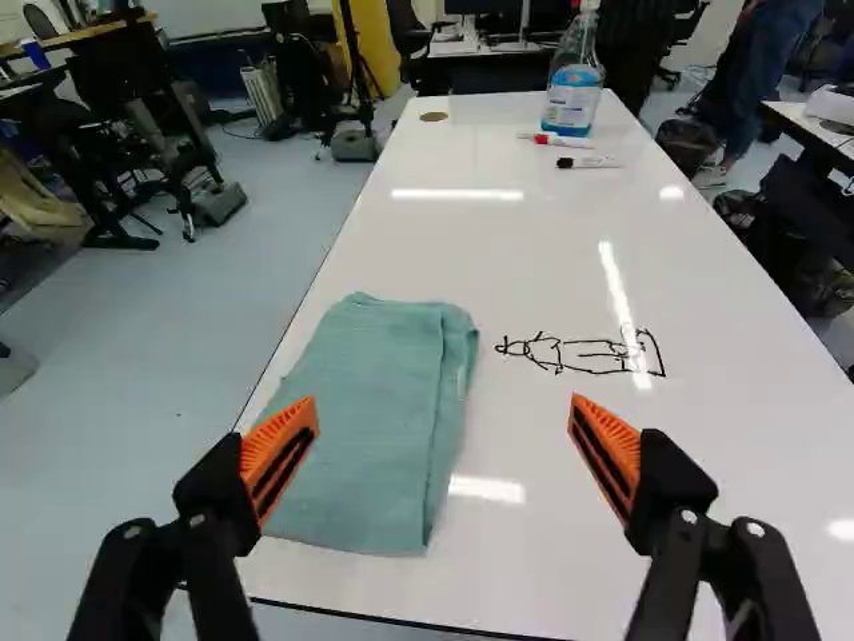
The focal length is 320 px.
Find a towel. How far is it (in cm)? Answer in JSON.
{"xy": [366, 419], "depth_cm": 26.1}
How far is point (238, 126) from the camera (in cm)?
348.8
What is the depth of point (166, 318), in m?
1.540
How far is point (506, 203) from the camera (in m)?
0.522
